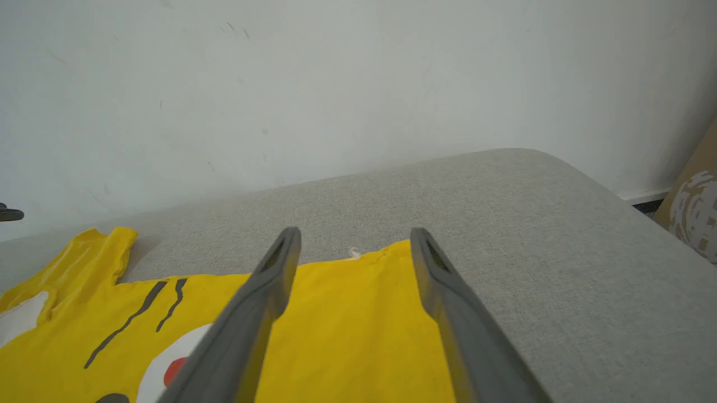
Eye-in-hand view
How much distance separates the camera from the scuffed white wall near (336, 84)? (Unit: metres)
0.458
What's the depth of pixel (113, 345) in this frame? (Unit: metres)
0.216
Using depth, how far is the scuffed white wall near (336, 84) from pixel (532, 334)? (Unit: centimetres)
42.4
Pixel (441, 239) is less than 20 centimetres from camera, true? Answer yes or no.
No.
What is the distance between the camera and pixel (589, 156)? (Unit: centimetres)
57.9
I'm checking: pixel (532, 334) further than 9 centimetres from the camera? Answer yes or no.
Yes.
